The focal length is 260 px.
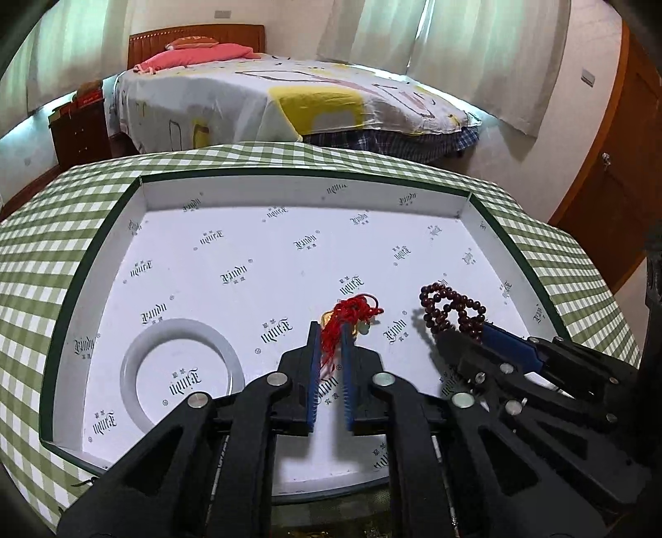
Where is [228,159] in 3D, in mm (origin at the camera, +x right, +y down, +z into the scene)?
(-128, -134, 279)

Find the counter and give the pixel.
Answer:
(49, 232)

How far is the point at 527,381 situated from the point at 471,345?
40mm

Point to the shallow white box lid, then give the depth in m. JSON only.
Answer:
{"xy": [464, 207], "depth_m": 0.254}

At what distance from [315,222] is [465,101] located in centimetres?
153.0

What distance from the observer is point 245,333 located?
0.441 feet

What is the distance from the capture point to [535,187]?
3.783 ft

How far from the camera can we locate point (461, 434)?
52 mm

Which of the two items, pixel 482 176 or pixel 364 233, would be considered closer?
pixel 364 233

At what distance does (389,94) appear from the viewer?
2.244 feet

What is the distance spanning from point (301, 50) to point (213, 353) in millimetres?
2492

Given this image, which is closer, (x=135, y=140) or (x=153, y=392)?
(x=153, y=392)

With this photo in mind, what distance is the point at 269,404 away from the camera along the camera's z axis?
6.8 cm

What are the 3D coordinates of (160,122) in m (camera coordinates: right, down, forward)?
(-0.546, -0.462, 0.579)

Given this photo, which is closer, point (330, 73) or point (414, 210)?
point (414, 210)

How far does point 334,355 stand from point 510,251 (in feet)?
0.617

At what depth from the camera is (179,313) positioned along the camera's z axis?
5.21 inches

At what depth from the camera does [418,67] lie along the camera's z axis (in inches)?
46.68

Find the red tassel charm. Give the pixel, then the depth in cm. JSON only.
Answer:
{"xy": [352, 315], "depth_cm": 14.3}

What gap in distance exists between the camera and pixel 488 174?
4.396 feet
